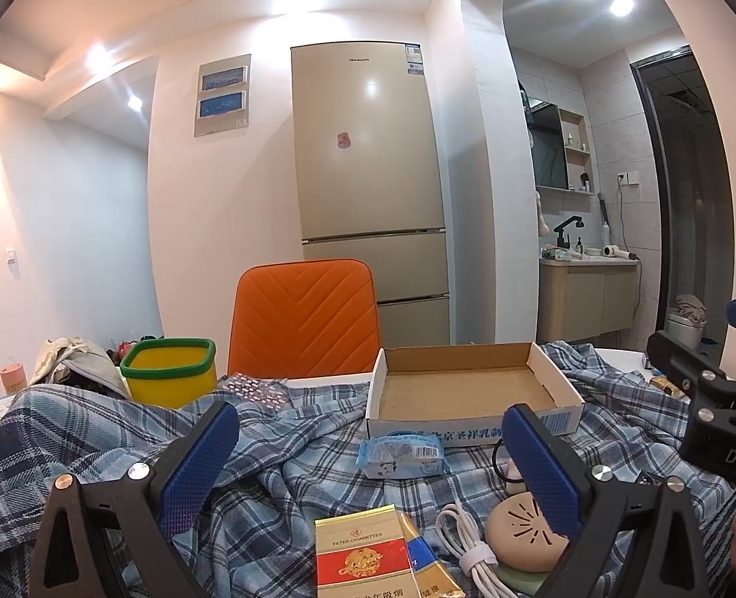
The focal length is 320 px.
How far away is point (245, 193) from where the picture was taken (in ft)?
4.792

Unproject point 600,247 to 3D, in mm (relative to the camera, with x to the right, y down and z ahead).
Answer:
(1613, -381, 1736)

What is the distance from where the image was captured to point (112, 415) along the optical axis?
0.484 ft

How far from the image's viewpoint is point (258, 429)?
297 millimetres

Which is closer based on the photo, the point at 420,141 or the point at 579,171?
the point at 420,141

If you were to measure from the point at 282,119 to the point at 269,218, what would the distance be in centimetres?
53.9

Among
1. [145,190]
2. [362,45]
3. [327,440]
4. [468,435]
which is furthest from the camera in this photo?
[145,190]

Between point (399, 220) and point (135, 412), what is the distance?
3.320 ft

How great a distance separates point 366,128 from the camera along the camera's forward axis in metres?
1.008

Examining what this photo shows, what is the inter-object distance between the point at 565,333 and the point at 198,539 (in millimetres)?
1619

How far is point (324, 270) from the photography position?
700mm

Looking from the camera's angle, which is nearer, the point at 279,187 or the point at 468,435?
the point at 468,435

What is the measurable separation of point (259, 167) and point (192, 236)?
0.503 metres

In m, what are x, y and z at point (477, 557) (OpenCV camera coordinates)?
(0.068, 0.157, 0.134)

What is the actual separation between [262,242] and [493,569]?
5.209ft

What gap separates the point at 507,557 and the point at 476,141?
1456mm

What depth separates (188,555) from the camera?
13.1 cm

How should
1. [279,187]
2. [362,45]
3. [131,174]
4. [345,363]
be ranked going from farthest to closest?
[131,174] > [279,187] > [362,45] > [345,363]

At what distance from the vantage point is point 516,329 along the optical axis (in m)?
1.296

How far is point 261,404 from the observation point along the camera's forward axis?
1.209 feet

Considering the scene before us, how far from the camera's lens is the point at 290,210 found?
1509 mm

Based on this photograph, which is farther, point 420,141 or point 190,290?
point 190,290

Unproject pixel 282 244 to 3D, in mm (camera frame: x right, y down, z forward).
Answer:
(-432, -276, 1535)
